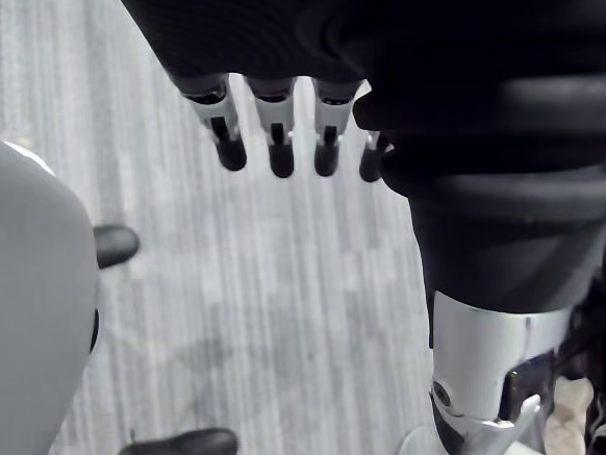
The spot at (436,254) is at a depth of eight centimetres.
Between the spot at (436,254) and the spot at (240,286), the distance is sixty-one centimetres.
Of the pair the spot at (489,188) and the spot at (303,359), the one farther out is the spot at (303,359).
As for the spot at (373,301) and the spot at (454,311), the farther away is the spot at (373,301).
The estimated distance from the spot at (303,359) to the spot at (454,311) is sixty-six centimetres.
